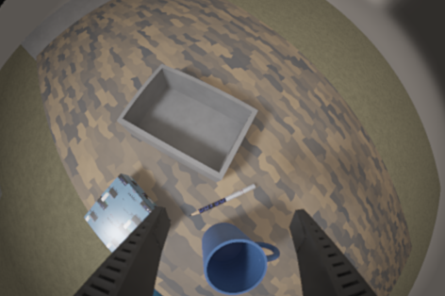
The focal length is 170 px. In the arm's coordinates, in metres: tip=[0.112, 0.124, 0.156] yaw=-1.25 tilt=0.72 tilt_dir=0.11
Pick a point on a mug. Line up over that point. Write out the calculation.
Mug: at (234, 259)
Spot straight below the gripper: (209, 201)
Offset right in the picture: about 0.043 m
Offset up in the picture: about -0.104 m
Picture right, in the arm's axes = (cos(yaw), sin(yaw)) = (cos(-1.25), sin(-1.25)) = (0.315, -0.949)
Picture up, in the arm's axes = (-sin(yaw), cos(yaw)) = (0.949, 0.315)
Move = offset right * picture right + offset up * picture up = 0.043 * (0.315, -0.949) + (-0.104) * (0.949, 0.315) = (-0.085, -0.074) m
Goal = tip + move = (0.112, 0.124) + (-0.085, -0.074) = (0.027, 0.050) m
Distance to move = sqrt((-0.085)^2 + (-0.074)^2) = 0.113 m
Lined up already (within 0.02 m)? 0.113 >= 0.02, so no
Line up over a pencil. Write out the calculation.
Pencil: at (224, 200)
Spot straight below the gripper: (209, 201)
Offset right in the picture: about 0.025 m
Offset up in the picture: about 0.003 m
Picture right, in the arm's axes = (cos(yaw), sin(yaw)) = (cos(-1.25), sin(-1.25)) = (0.315, -0.949)
Picture up, in the arm's axes = (-sin(yaw), cos(yaw)) = (0.949, 0.315)
Move = offset right * picture right + offset up * picture up = 0.025 * (0.315, -0.949) + 0.003 * (0.949, 0.315) = (0.011, -0.023) m
Goal = tip + move = (0.112, 0.124) + (0.011, -0.023) = (0.123, 0.101) m
Distance to move = sqrt(0.011^2 + (-0.023)^2) = 0.025 m
Lined up already (within 0.02 m)? 0.025 >= 0.02, so no
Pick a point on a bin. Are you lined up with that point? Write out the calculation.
Bin: at (189, 120)
Spot straight below the gripper: (209, 201)
Offset right in the picture: about -0.044 m
Offset up in the picture: about 0.144 m
Picture right, in the arm's axes = (cos(yaw), sin(yaw)) = (cos(-1.25), sin(-1.25)) = (0.315, -0.949)
Picture up, in the arm's axes = (-sin(yaw), cos(yaw)) = (0.949, 0.315)
Move = offset right * picture right + offset up * picture up = -0.044 * (0.315, -0.949) + 0.144 * (0.949, 0.315) = (0.123, 0.087) m
Goal = tip + move = (0.112, 0.124) + (0.123, 0.087) = (0.235, 0.211) m
Distance to move = sqrt(0.123^2 + 0.087^2) = 0.151 m
Lined up (within 0.02 m)? 0.151 >= 0.02, so no
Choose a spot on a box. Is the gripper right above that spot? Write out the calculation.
Box: at (118, 210)
Spot straight below the gripper: (209, 201)
Offset right in the picture: about -0.144 m
Offset up in the picture: about -0.021 m
Picture right, in the arm's axes = (cos(yaw), sin(yaw)) = (cos(-1.25), sin(-1.25)) = (0.315, -0.949)
Picture up, in the arm's axes = (-sin(yaw), cos(yaw)) = (0.949, 0.315)
Move = offset right * picture right + offset up * picture up = -0.144 * (0.315, -0.949) + (-0.021) * (0.949, 0.315) = (-0.065, 0.130) m
Goal = tip + move = (0.112, 0.124) + (-0.065, 0.130) = (0.047, 0.254) m
Distance to move = sqrt((-0.065)^2 + 0.130^2) = 0.145 m
Lined up (within 0.02 m)? 0.145 >= 0.02, so no
